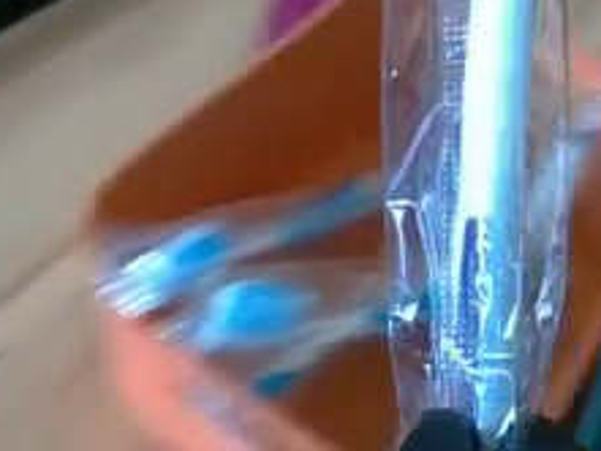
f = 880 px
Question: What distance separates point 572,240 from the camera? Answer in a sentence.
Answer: In this image, the depth of point 572,240 is roughly 0.365 metres.

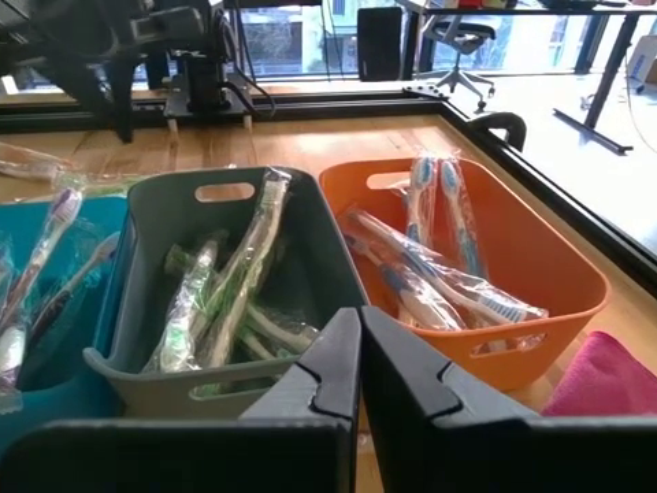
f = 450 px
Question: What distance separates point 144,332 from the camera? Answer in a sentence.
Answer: In this image, the depth of point 144,332 is roughly 0.304 metres.

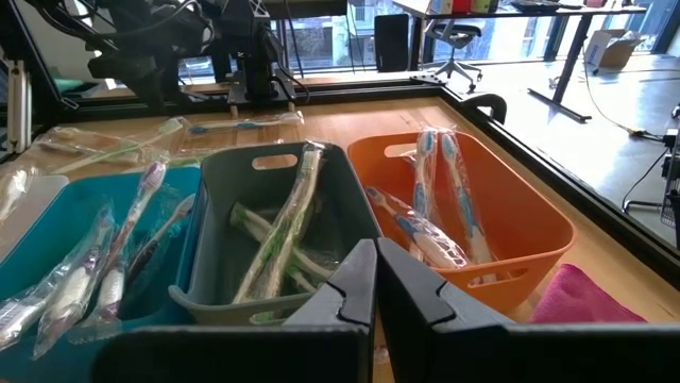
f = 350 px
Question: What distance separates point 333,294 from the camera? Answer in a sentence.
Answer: In this image, the depth of point 333,294 is roughly 0.068 metres.

